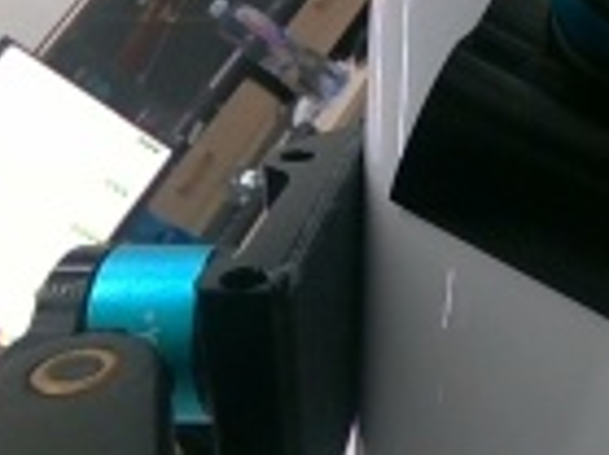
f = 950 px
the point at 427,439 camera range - 8.8 centimetres
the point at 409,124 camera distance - 9.4 centimetres
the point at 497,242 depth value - 8.6 centimetres
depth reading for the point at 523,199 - 8.2 centimetres
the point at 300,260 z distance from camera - 7.6 centimetres
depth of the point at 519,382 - 8.7 centimetres
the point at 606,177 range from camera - 7.8 centimetres
